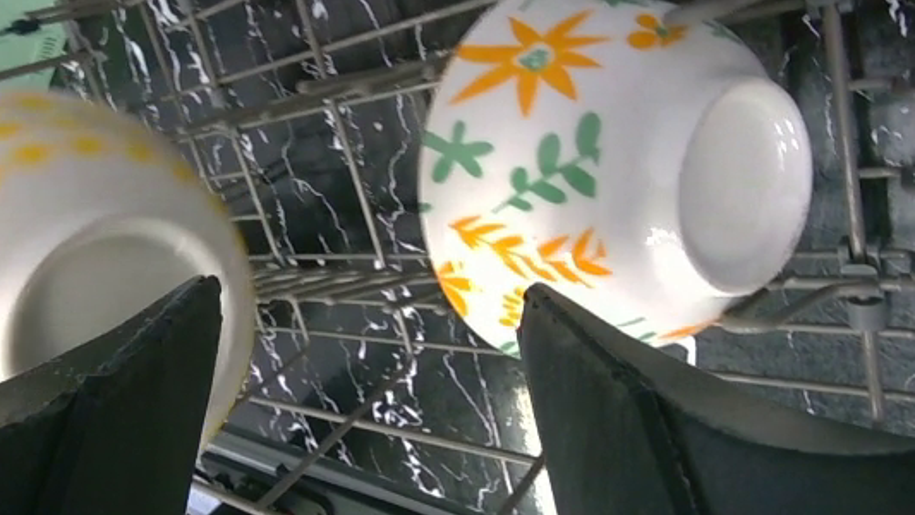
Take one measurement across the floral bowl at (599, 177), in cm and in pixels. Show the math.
Physical size ~ 9.6 cm
Opposite edges: (419, 172), (808, 149)
Size in the image = sqrt((808 - 419)**2 + (172 - 149)**2) = 390 px
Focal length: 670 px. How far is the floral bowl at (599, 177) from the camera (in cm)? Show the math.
Depth = focal length * physical size / size in the image = 670 * 9.6 / 390 = 16.5 cm
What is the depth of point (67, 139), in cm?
14.9
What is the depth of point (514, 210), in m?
0.168
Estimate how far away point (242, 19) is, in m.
0.422
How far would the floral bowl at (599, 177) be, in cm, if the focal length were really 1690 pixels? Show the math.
Depth = focal length * physical size / size in the image = 1690 * 9.6 / 390 = 41.6 cm
